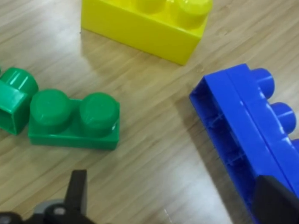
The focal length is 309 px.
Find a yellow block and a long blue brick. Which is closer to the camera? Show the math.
Yellow block: pixel (138, 26), depth ≈ 23.6 cm
Long blue brick: pixel (248, 132), depth ≈ 21.0 cm
Comparison: 21.0 < 23.6
Closer: long blue brick
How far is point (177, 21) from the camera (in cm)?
22.4
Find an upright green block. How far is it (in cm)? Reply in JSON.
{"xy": [75, 138], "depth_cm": 20.7}
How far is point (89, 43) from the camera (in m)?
0.255
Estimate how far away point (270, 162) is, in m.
0.204
